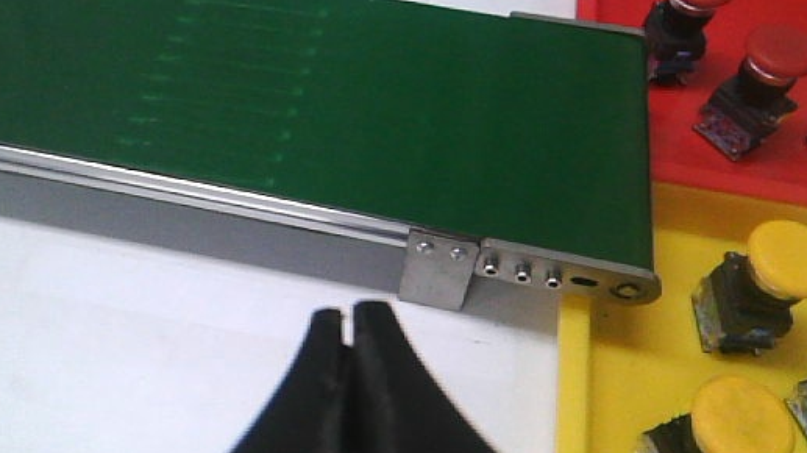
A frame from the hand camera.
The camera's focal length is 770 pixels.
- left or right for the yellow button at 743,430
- Right
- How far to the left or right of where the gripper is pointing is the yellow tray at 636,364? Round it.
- 0.14 metres right
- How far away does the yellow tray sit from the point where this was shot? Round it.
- 0.39 metres
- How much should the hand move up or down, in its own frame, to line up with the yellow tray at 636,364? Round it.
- 0.16 metres down
